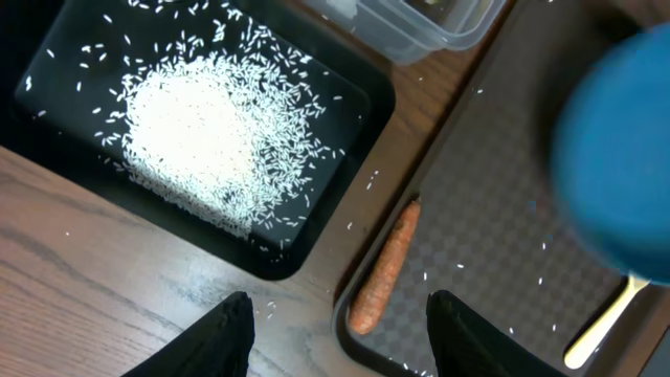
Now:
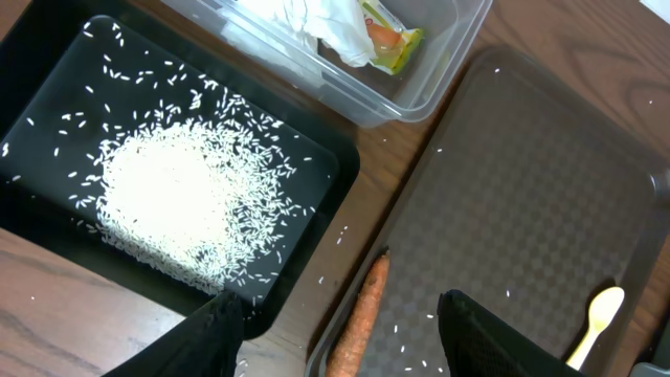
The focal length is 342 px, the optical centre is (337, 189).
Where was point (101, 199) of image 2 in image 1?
[126, 137]
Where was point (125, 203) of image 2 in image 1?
[150, 141]
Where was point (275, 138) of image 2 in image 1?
[304, 75]
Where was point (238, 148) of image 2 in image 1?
[264, 85]
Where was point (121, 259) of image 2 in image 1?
[150, 198]
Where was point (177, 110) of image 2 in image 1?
[200, 42]
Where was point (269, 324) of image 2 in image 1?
[296, 268]
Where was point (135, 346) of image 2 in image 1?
[167, 283]
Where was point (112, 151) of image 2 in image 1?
[135, 86]
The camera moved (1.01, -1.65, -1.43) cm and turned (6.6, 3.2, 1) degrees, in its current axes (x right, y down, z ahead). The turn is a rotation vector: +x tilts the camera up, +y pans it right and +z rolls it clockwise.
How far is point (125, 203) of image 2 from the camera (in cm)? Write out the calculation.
In image 1: (150, 141)
Lens distortion: small
Without the rotation = (150, 141) rotated by (-6.6, -3.2, -1) degrees = (126, 183)
Shift in y = 183 - 203 = -20 px
Pixels from centre = 183 - 189 = -6 px
Depth = (focal length * move down - pixels from centre * move ahead) / shift = (342 * (-1.65) - (-6) * (-1.43)) / (-20) = (-564.3 - 8.58) / (-20) = -572.88 / (-20) = 28.6 cm
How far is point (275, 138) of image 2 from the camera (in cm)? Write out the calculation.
In image 1: (304, 75)
Lens distortion: small
Without the rotation = (304, 75) rotated by (-6.6, -3.2, -1) degrees = (284, 117)
Shift in y = 117 - 138 = -21 px
Pixels from centre = 117 - 189 = -72 px
Depth = (focal length * move down - pixels from centre * move ahead) / shift = (342 * (-1.65) - (-72) * (-1.43)) / (-21) = (-564.3 - 102.96) / (-21) = -667.26 / (-21) = 31.8 cm
